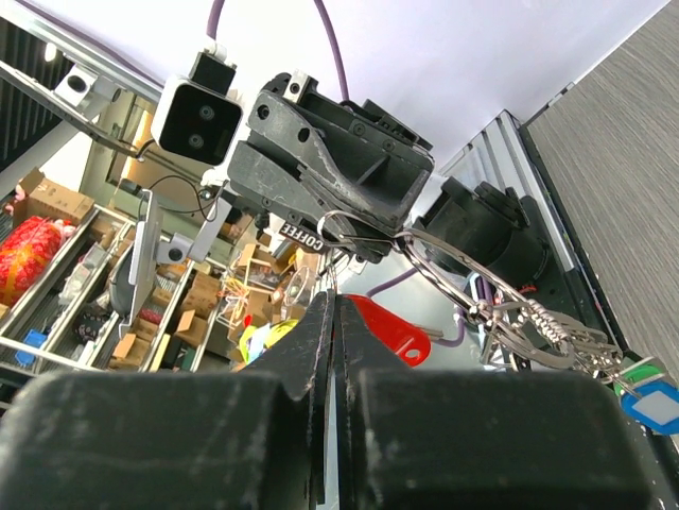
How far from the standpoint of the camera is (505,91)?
2.067 feet

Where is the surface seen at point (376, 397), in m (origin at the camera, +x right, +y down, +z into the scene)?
(0.003, 0.012, 0.035)

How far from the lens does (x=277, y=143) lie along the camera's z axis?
213 millimetres

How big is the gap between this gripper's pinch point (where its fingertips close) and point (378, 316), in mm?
19

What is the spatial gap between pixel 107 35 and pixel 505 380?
76.5 cm

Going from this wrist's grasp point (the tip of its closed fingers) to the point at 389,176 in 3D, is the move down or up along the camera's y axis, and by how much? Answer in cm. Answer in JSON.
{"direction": "up", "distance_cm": 5.8}

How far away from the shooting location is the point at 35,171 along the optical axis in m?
3.515

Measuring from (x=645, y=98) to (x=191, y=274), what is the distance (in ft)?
13.228

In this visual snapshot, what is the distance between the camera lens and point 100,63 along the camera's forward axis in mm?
621

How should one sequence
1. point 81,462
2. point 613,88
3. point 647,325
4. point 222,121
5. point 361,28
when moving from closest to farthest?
1. point 81,462
2. point 222,121
3. point 647,325
4. point 613,88
5. point 361,28

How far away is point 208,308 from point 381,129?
3770mm

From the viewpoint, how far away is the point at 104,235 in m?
3.702

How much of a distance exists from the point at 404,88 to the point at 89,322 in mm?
3451

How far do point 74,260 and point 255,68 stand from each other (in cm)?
361.2

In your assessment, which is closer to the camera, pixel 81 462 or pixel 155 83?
pixel 81 462

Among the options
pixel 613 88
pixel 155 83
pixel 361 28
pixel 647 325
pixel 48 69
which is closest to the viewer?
pixel 647 325

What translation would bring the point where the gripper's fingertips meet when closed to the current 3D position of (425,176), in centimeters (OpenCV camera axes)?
(4.4, -5.6, 5.3)

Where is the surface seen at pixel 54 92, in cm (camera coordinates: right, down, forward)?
(-43.4, -24.5, 62.3)

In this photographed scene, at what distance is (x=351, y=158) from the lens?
0.216 metres

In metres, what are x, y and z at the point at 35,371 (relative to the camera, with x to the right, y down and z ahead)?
(-2.184, 0.833, 2.936)

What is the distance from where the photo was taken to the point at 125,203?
3.968m

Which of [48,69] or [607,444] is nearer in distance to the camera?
[607,444]

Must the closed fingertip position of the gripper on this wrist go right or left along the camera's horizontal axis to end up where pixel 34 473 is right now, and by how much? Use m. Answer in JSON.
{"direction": "left", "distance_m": 0.019}

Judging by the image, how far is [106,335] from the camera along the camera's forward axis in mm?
3244

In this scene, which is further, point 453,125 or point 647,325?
point 453,125

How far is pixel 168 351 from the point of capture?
135.14 inches

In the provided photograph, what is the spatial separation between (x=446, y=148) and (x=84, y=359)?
131.27 inches
